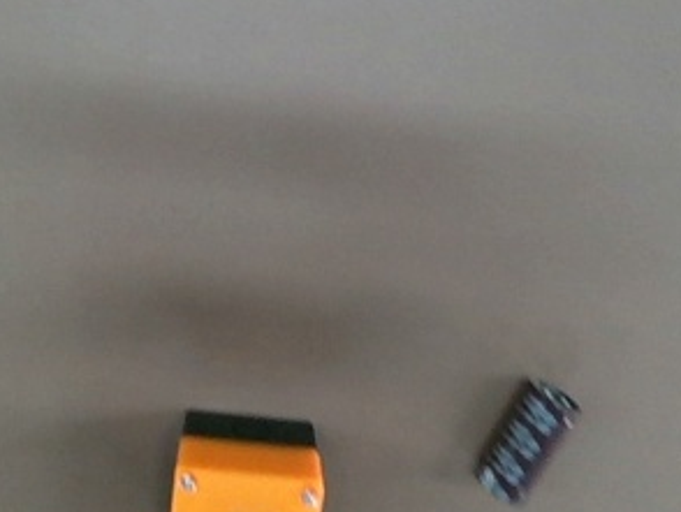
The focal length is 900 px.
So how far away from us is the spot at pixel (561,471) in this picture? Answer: Roughly 51.4 cm.
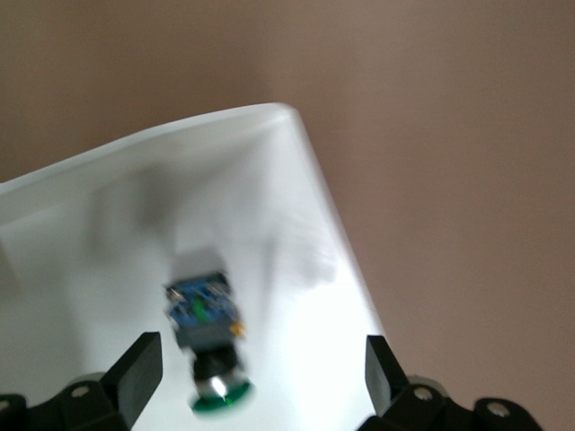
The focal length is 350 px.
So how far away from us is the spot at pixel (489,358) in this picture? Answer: Roughly 31.2 cm.
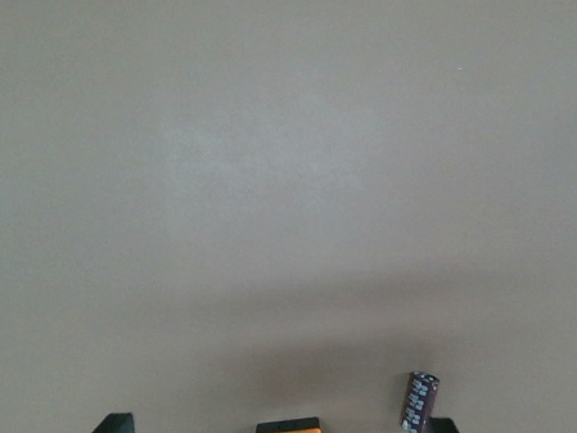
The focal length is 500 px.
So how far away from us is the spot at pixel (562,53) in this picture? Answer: Roughly 53.3 cm.
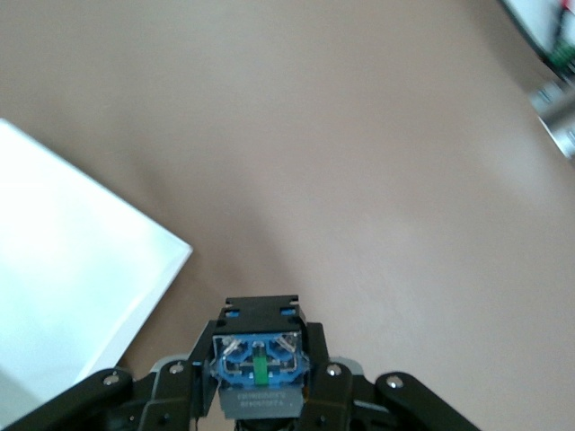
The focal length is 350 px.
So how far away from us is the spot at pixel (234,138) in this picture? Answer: Roughly 42.4 cm.
